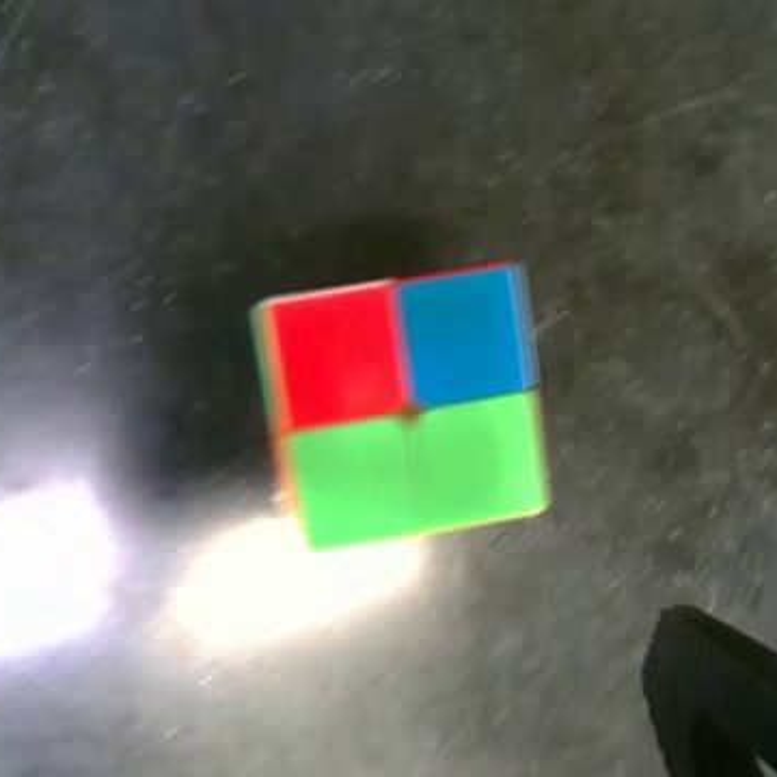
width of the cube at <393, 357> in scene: 54mm.
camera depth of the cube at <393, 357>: 139mm.
